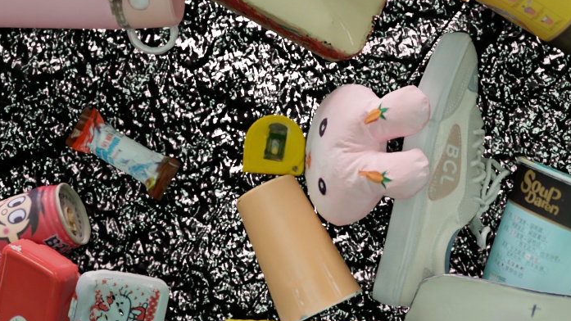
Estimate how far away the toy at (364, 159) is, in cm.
62.5
